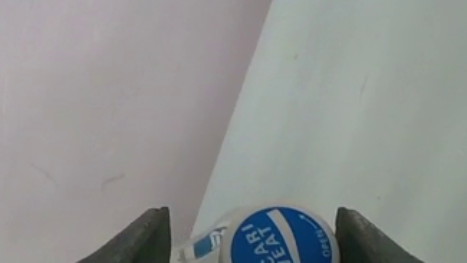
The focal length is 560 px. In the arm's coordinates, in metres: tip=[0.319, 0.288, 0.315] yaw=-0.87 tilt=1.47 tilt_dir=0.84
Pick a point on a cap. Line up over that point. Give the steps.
Cap: pixel (279, 257)
Spot straight below the gripper: (251, 220)
Gap right in the image ~ 0.010 m
Gap up in the image ~ -0.013 m
Image right, in the arm's axes = (cos(yaw), sin(yaw)) = (cos(-0.87), sin(-0.87)) = (0.645, -0.764)
Image up, in the arm's axes = (-sin(yaw), cos(yaw)) = (0.764, 0.645)
Move = gap right * image right + gap up * image up = 0.010 * (0.645, -0.764) + (-0.013) * (0.764, 0.645) = (-0.003, -0.016) m
Goal = tip + move = (0.319, 0.288) + (-0.003, -0.016) = (0.316, 0.272) m
Distance to move = sqrt((-0.003)**2 + (-0.016)**2) = 0.016 m
Lined up to begin with (within 0.02 m)? 0.016 < 0.02, so yes
